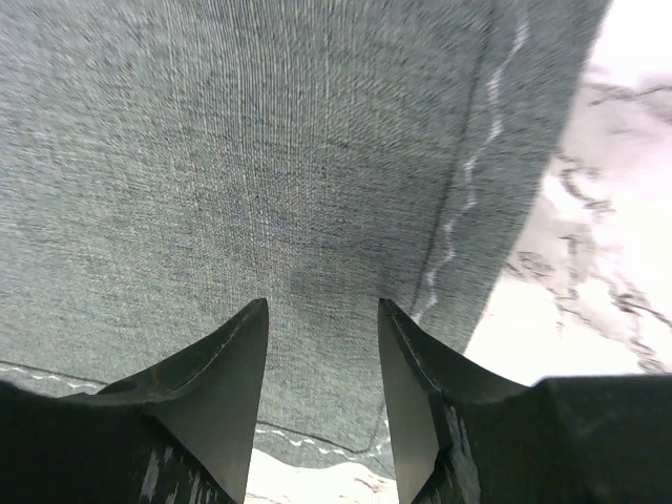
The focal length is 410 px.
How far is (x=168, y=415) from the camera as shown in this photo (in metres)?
0.06

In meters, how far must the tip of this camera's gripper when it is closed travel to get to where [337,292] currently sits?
0.01

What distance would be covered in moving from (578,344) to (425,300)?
6.1 centimetres

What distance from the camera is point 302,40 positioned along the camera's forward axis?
11.0 centimetres

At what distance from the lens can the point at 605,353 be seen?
15.7cm

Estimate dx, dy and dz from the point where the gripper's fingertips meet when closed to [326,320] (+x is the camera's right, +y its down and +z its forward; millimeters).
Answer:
(1, 8, 24)

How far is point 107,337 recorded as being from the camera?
208 millimetres

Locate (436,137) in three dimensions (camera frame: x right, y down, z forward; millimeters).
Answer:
(28, -34, 120)

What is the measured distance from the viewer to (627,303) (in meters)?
0.14

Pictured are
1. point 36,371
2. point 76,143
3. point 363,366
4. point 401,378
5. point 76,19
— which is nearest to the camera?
point 401,378

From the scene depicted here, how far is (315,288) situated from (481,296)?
0.06 m

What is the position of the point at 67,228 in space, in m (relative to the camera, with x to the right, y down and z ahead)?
(-0.111, -0.011, 0.166)

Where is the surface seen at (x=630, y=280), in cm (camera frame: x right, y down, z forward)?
(9.8, 0.9, 13.7)

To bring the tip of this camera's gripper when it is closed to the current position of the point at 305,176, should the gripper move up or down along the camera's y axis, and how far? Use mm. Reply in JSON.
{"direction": "up", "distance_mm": 45}

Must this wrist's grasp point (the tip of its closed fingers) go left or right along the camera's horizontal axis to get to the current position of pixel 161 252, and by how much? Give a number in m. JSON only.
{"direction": "left", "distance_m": 0.066}

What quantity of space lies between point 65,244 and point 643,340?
0.23 metres

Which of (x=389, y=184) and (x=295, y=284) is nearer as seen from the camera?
(x=389, y=184)

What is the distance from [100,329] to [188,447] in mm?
163

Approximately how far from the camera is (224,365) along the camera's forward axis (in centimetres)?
9.3

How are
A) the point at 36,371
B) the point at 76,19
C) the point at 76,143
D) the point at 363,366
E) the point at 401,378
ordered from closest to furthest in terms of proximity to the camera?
the point at 401,378
the point at 76,19
the point at 76,143
the point at 363,366
the point at 36,371

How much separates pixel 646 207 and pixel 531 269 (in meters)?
0.04

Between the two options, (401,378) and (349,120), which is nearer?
(401,378)

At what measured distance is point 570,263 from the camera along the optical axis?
13.7 centimetres

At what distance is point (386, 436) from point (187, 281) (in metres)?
0.13

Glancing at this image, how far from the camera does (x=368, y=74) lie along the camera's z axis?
0.11m

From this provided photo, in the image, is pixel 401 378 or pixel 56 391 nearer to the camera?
pixel 401 378

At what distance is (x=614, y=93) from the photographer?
0.10 m
